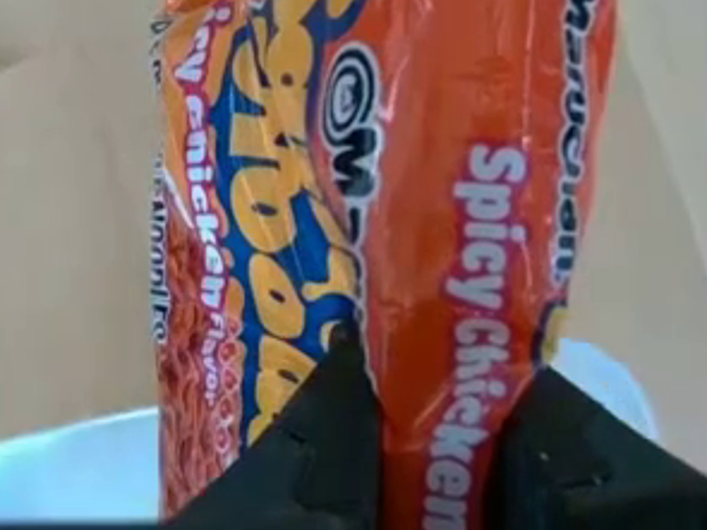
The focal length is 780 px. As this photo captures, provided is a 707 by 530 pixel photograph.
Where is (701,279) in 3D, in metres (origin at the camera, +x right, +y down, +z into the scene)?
(0.113, 0.004, 0.258)

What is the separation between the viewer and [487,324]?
7.2 cm

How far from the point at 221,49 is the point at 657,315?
194 millimetres

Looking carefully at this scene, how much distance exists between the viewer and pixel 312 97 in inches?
3.51

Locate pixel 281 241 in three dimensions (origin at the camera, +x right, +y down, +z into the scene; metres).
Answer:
(-0.010, -0.003, 0.107)

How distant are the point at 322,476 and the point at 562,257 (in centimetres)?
3.0

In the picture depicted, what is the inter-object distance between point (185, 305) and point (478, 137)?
0.076 metres

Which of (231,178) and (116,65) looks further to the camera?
(116,65)

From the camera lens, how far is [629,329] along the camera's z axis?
262 millimetres

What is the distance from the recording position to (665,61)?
258 mm

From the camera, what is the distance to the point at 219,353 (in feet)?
0.407

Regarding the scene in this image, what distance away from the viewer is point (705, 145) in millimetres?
257

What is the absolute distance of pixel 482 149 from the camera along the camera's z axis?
7.0cm

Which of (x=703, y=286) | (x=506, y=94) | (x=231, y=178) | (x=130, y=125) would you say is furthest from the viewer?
(x=130, y=125)

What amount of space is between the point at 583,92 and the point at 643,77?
0.675 ft

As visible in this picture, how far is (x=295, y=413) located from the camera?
0.253 ft

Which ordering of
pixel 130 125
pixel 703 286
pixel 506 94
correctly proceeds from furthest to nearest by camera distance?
pixel 130 125 → pixel 703 286 → pixel 506 94

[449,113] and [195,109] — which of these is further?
[195,109]

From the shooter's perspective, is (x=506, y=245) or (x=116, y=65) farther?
(x=116, y=65)

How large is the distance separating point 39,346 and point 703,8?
0.874 feet

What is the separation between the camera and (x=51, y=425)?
0.972ft

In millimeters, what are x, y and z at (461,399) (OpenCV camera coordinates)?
(10, 13, 74)

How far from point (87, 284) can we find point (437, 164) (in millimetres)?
248
